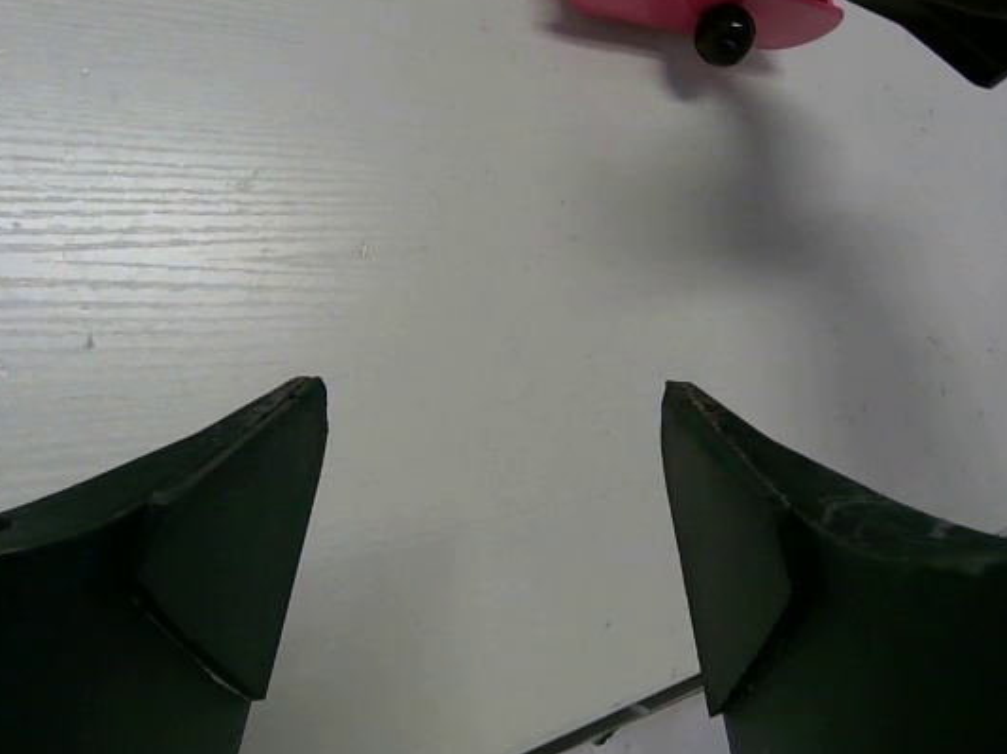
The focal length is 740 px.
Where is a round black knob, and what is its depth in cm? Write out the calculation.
Pixel: (726, 31)
Opposite edges: (724, 4), (724, 67)
Span in pixels = 67 - 4 = 63 px
True span: about 2.9 cm
Depth = focal length * true span / span in pixels = 740 * 2.9 / 63 = 34.1 cm
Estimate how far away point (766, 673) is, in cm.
8.6
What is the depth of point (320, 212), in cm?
27.5
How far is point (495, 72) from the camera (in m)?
0.330
